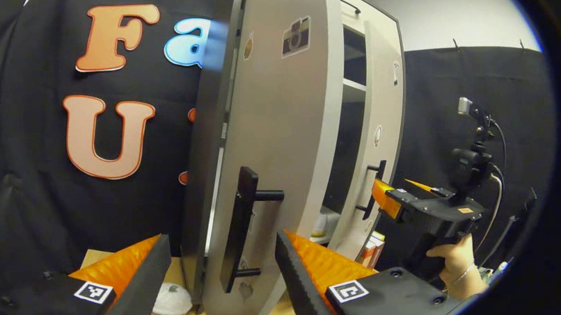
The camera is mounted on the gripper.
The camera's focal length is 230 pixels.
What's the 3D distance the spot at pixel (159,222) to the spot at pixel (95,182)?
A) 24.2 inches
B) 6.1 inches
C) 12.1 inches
C) 12.1 inches
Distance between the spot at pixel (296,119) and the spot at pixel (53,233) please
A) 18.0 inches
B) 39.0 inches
B) 39.0 inches
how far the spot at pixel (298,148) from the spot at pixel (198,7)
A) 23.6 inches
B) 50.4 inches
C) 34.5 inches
C) 34.5 inches
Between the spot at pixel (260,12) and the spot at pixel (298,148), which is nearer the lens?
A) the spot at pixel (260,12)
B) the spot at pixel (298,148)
B) the spot at pixel (298,148)
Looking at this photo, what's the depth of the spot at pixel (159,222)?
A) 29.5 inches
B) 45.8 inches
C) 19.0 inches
A) 29.5 inches
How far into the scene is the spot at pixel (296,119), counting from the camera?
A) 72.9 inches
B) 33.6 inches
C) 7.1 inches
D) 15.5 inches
C) 7.1 inches
